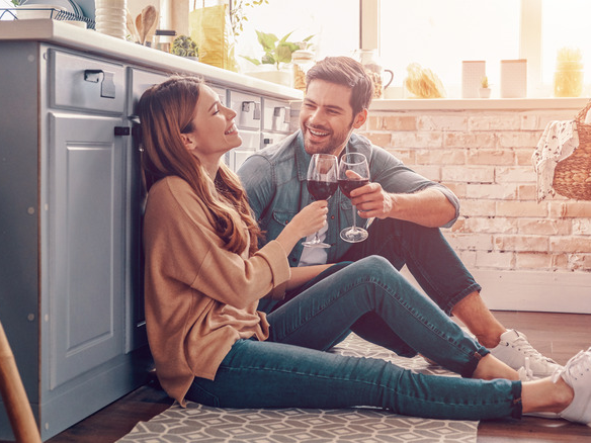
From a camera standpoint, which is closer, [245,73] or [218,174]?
[218,174]

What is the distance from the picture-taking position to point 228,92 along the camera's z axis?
8.02 feet

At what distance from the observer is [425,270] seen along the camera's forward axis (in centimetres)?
212

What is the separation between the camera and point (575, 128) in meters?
2.60

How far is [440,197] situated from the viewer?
211cm

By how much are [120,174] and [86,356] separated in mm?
423

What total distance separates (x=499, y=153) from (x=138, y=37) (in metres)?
1.56

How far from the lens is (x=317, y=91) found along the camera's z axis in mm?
2144

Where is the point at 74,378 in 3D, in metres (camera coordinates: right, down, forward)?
(-0.48, 0.34, 1.69)

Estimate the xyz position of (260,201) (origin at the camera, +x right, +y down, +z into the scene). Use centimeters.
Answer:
(-10, -5, 213)

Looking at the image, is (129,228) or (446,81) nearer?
(129,228)

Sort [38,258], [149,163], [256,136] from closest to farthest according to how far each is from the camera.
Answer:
[38,258], [149,163], [256,136]

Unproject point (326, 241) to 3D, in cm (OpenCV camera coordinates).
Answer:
(9, 6, 222)

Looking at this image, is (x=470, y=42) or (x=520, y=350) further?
(x=470, y=42)

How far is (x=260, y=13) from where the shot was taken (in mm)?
3647

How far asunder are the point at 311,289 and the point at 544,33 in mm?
2077

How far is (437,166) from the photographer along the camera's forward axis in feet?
10.7

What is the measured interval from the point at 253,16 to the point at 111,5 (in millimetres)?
1685

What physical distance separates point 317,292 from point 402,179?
0.56 m

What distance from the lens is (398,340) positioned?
2097 mm

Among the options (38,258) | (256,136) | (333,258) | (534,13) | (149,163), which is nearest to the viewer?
(38,258)

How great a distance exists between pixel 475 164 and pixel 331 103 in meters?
1.27

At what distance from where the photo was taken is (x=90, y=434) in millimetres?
1652
